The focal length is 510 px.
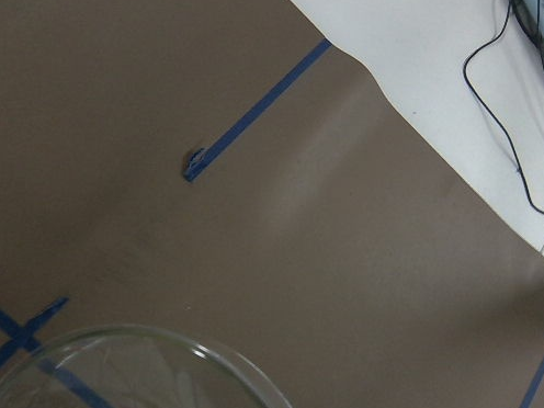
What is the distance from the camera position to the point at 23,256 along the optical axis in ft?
1.232

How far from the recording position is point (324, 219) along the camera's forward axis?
47.2 cm

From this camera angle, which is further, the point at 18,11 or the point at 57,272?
the point at 18,11

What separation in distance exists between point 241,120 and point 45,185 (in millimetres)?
176

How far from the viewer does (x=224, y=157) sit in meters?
0.453

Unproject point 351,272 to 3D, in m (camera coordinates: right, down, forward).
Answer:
(0.074, 0.064, 0.468)

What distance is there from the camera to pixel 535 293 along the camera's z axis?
1.774ft

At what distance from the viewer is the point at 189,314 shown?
406 mm

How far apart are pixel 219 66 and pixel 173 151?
0.098m

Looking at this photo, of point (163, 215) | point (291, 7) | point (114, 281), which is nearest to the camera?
point (114, 281)

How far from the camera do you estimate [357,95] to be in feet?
1.717

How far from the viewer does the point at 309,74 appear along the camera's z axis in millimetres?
511

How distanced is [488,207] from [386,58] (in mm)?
265

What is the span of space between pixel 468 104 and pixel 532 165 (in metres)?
0.135

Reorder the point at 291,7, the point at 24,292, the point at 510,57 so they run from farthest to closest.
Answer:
1. the point at 510,57
2. the point at 291,7
3. the point at 24,292

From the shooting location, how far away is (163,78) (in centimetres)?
45.3

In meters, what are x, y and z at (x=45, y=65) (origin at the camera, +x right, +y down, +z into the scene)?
(-0.183, -0.112, 0.419)

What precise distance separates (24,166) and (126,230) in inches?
3.53

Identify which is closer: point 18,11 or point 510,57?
point 18,11

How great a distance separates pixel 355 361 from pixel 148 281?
0.636 feet

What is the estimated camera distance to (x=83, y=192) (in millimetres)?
403

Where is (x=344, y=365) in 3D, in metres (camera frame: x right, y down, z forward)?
(0.064, 0.142, 0.440)

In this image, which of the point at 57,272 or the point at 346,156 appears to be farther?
the point at 346,156
